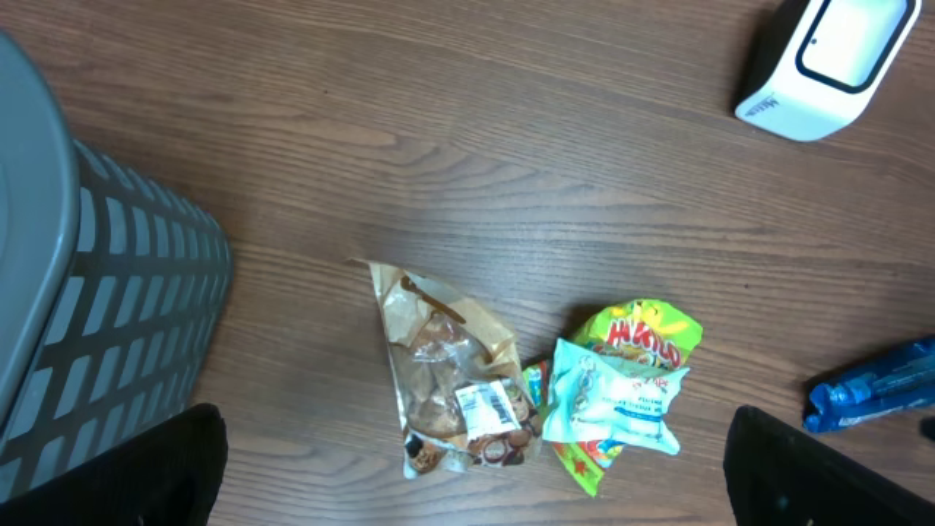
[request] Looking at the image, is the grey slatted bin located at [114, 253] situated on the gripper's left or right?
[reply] Left.
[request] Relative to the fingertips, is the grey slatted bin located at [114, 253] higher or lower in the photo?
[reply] Higher.
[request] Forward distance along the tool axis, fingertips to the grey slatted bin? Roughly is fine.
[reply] 109 mm.
